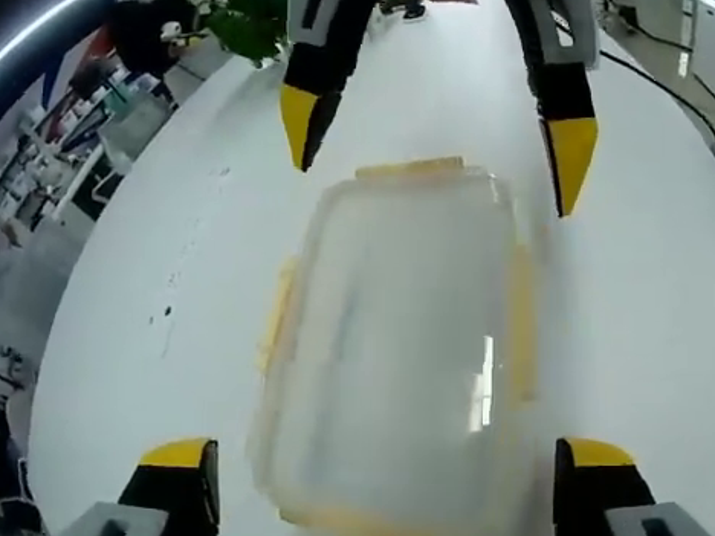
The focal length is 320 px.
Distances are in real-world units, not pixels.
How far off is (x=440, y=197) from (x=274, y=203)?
0.588ft

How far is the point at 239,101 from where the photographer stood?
0.633m

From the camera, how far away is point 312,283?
253mm

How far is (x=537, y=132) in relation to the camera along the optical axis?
240 millimetres

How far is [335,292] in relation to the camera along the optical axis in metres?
0.239

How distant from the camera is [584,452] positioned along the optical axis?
0.073 metres

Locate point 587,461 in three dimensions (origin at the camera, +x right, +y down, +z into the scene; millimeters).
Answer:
(69, 59, 67)

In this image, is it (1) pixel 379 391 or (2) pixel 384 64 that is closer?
(1) pixel 379 391

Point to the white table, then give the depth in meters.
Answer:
(654, 319), 0.130 meters

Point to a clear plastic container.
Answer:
[394,365]

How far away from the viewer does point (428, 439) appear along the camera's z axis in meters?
0.155

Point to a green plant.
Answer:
(249, 6)

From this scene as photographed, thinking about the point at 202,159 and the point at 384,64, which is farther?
the point at 202,159

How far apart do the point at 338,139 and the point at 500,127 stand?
0.580 feet

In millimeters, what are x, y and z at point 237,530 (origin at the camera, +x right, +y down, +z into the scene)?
(-101, 192, 172)

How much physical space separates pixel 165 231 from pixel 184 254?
4.54 inches

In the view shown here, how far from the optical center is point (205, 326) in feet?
0.948

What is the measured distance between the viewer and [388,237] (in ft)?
0.804

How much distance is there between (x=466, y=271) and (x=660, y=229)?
0.152m
